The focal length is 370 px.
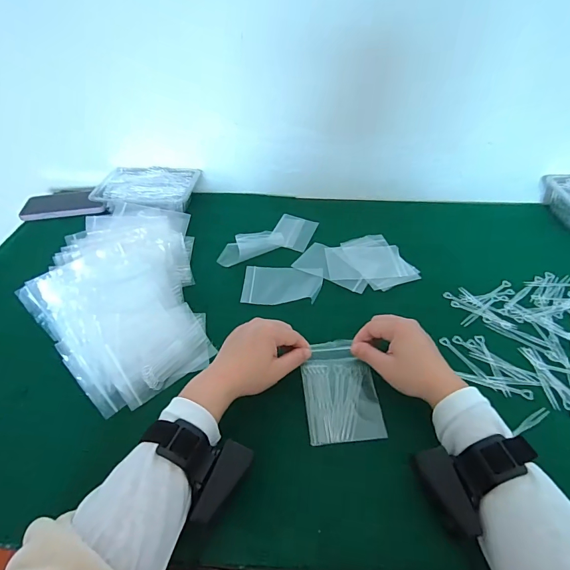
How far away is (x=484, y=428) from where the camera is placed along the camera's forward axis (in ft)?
1.101

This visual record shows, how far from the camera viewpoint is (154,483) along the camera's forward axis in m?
0.304

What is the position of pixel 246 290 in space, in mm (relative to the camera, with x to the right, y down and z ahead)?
(-57, 8, 552)

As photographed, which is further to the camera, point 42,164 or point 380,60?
point 42,164

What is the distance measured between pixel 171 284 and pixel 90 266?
103mm

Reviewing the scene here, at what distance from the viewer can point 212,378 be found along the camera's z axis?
378 millimetres

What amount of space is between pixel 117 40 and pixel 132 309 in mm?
813

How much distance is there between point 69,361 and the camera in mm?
407

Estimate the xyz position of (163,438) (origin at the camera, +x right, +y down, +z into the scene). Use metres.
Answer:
(-0.107, 0.135, 0.327)

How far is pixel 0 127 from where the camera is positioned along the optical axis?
863 millimetres

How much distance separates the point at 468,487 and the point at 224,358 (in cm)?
25.3

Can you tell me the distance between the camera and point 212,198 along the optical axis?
2.303 ft

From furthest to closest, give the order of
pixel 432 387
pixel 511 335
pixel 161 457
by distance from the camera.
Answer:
pixel 511 335, pixel 432 387, pixel 161 457

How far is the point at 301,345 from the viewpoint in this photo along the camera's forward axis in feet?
1.416

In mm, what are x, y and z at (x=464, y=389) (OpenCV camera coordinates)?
(173, 101, 359)

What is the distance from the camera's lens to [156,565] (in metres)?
0.287

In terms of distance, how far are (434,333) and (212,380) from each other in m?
0.298

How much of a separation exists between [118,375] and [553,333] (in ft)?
1.786

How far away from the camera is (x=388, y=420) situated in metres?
0.399

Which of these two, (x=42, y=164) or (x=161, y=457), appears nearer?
(x=161, y=457)

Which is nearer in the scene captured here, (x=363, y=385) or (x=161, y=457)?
(x=161, y=457)

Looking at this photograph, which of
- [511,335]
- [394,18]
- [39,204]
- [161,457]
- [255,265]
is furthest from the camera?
[394,18]

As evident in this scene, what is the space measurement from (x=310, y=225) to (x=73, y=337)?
0.408 metres
